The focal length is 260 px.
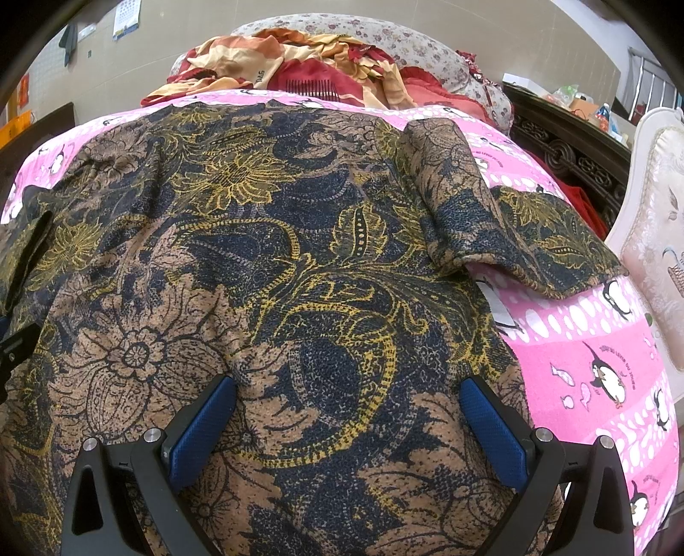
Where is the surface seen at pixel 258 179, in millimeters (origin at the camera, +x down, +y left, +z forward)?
(-78, 54, 150)

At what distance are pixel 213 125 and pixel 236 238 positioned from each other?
141mm

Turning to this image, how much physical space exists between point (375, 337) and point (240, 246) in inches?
3.21

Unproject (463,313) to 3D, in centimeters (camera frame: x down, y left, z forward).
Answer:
(0.5, -5.6, 11.7)

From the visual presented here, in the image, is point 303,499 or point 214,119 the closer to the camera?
point 303,499

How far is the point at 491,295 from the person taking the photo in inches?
5.66

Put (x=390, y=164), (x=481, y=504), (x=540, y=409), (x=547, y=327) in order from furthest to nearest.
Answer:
(x=390, y=164), (x=547, y=327), (x=540, y=409), (x=481, y=504)

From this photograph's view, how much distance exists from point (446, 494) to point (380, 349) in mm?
62

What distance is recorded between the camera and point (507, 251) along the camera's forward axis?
0.114 m

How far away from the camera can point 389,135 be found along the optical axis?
0.194 metres

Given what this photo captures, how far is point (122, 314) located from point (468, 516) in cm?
17.0

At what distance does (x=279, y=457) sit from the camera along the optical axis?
81 mm

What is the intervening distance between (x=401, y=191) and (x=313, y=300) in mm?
100

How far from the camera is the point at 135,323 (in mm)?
95

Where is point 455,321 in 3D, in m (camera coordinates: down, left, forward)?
(0.008, -0.050, 0.112)

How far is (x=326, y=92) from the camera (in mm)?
516

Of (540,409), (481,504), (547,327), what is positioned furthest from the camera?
(547,327)

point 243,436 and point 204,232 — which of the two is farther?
point 204,232

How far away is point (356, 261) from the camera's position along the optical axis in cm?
13.0

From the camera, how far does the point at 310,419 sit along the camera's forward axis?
88 mm

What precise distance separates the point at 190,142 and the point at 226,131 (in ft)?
0.107

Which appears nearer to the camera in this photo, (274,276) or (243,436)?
(243,436)

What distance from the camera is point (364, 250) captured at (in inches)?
5.31
